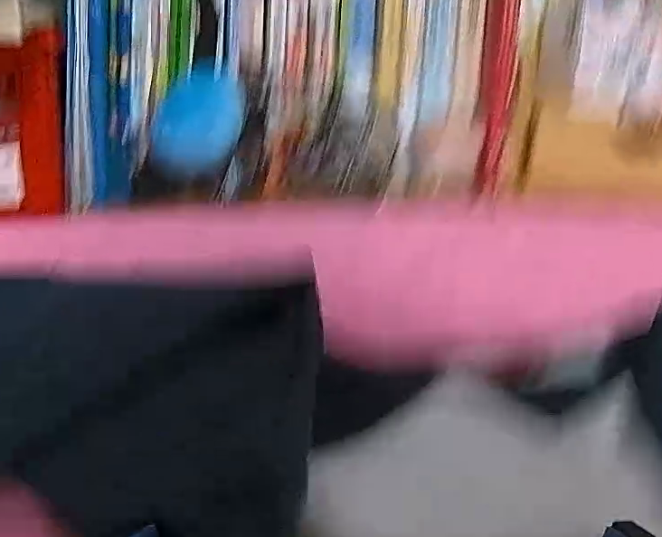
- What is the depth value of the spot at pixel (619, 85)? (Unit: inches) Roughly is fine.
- Roughly 21 inches from the viewpoint.
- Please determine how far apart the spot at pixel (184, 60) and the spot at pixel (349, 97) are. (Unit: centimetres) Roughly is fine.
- Straight line: 14 centimetres.
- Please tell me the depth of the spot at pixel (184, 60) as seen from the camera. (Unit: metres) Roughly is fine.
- Roughly 0.47 metres from the viewpoint.
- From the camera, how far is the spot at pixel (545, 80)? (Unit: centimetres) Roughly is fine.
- I'd estimate 53 centimetres.
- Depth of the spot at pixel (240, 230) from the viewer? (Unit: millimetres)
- Maybe 449 millimetres.
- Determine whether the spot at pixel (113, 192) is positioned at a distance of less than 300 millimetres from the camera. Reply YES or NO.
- NO.
